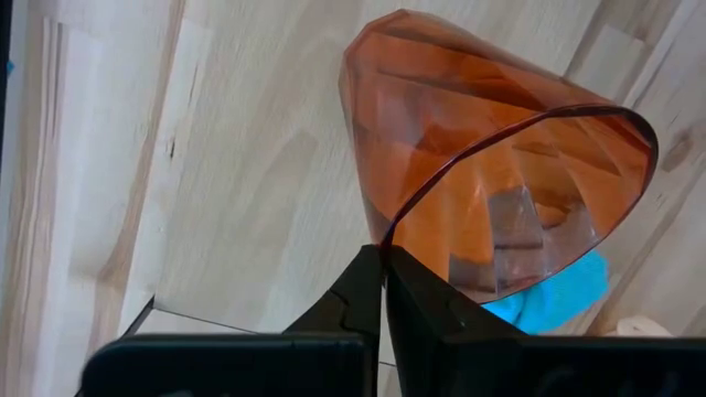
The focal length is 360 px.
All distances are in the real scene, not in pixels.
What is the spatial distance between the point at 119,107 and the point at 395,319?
24.7 cm

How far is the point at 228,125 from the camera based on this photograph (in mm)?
212

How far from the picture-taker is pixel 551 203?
142 millimetres

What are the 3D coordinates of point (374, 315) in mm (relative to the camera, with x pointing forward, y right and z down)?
(65, 3, 21)

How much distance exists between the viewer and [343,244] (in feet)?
0.78

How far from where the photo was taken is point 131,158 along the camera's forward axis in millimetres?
252

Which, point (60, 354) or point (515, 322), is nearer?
point (515, 322)

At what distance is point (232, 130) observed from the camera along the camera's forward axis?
0.21 m

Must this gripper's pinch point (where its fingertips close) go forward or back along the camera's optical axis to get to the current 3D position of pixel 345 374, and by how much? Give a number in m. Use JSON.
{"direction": "back", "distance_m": 0.073}

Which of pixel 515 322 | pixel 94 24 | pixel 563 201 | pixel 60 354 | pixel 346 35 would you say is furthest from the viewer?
pixel 60 354

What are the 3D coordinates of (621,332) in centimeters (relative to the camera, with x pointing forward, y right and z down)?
(33.0, 24.9, 12.3)

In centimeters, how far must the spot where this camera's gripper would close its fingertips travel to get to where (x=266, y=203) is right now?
13.6

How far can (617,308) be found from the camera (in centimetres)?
32.6

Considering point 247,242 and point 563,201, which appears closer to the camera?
point 563,201

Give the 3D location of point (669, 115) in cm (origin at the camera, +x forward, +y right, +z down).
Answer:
(27.2, 24.2, -6.6)

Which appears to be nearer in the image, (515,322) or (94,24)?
(94,24)

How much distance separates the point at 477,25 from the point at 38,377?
1.424 feet

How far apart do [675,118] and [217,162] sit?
1.111 ft

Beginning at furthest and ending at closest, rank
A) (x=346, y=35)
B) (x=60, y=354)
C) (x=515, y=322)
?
1. (x=60, y=354)
2. (x=515, y=322)
3. (x=346, y=35)

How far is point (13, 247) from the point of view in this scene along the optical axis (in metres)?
0.27

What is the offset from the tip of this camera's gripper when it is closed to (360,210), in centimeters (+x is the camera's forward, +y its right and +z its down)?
(12.3, -0.7, -1.3)

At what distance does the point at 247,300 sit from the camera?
0.811 ft

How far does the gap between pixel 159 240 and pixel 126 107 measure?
101 millimetres

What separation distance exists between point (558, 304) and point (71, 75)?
1.223 feet

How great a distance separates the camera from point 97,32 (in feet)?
0.74

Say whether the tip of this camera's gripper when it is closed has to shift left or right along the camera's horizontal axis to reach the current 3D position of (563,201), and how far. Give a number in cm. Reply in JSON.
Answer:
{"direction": "right", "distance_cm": 7.2}
